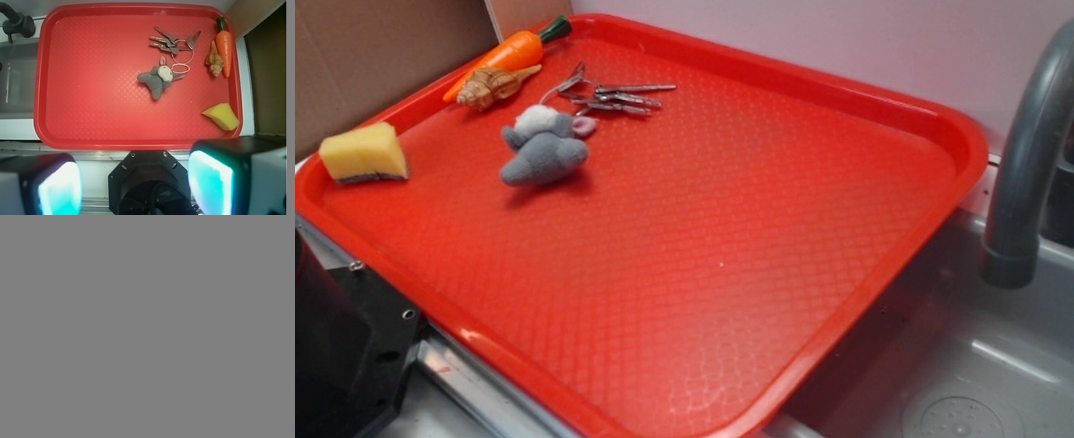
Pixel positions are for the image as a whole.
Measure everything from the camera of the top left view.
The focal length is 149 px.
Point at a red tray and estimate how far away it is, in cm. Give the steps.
Pixel: (89, 112)
Edge pixels: (36, 76), (239, 76)
Size in the image = 239 - 36 = 203 px
Real size ≈ 41.4 cm
Depth = focal length × real size / size in the image = 149 × 41.4 / 203 = 30.4 cm
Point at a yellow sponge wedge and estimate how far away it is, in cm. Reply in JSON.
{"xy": [222, 115], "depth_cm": 26.7}
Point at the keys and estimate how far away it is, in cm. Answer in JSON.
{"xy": [172, 41], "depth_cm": 30.6}
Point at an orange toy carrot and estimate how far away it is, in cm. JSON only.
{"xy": [224, 44], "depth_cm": 28.9}
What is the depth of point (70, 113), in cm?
29.8
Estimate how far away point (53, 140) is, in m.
0.285
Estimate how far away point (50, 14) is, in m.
0.300
